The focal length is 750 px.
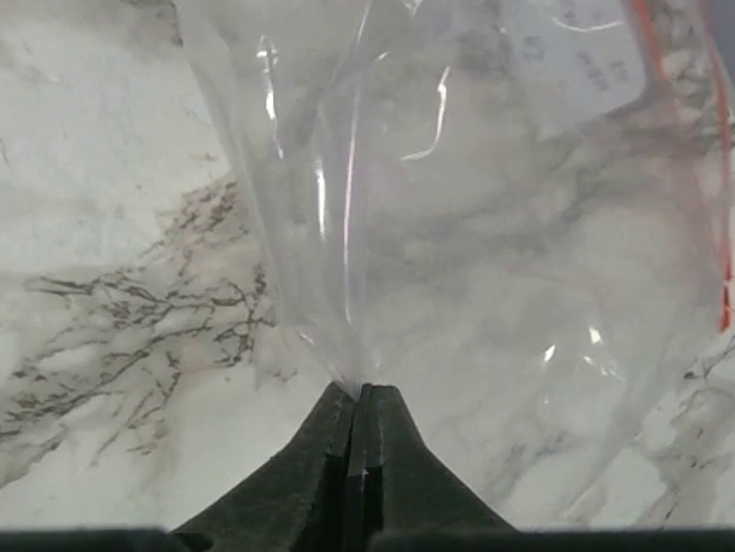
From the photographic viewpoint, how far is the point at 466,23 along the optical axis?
30.3 cm

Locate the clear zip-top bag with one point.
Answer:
[469, 198]

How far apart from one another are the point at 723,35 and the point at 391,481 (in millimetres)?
348

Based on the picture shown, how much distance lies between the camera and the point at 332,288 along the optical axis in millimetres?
282

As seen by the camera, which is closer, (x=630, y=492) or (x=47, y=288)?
(x=47, y=288)

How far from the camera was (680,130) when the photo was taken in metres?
0.333

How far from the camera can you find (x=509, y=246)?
0.305m

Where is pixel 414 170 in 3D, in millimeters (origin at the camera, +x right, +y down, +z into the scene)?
(19, -41, 294)

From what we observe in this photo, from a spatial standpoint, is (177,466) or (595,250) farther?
(595,250)

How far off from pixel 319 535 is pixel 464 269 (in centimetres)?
22.8

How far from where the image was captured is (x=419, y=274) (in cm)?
29.3

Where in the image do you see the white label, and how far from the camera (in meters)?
(564, 49), 0.316 meters

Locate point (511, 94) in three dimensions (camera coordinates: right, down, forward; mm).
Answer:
(59, -74, 307)

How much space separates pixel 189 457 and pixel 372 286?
91 mm

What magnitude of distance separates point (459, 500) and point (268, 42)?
22.7 cm

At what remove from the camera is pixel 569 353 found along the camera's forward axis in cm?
31.2

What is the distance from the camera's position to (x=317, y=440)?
0.357 ft

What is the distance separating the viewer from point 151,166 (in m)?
0.264

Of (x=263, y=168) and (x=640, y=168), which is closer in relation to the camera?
(x=263, y=168)
